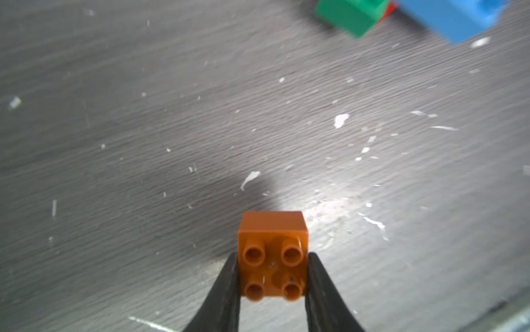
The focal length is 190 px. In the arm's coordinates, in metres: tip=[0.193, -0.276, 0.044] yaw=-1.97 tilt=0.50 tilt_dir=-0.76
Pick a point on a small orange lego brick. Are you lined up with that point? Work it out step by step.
Small orange lego brick: at (273, 234)
Spot straight below the gripper: (269, 264)
Offset right in the image ≈ -0.001 m
Offset up in the image ≈ 0.021 m
Image right, in the arm's axes = (cos(yaw), sin(yaw)) = (cos(-1.97), sin(-1.97)) = (-0.389, -0.921)
Image up, in the arm's axes = (-sin(yaw), cos(yaw)) = (0.921, -0.389)
Move = offset right × image right + offset up × image up = -0.001 × (-0.389, -0.921) + 0.021 × (0.921, -0.389) = (0.020, -0.007) m
Target = tip + move = (0.193, -0.276) + (0.020, -0.007) = (0.213, -0.283) m
Length of the move = √(0.020² + (-0.007)²) = 0.021 m
Lined up (within 0.02 m)? 0.021 ≥ 0.02, so no
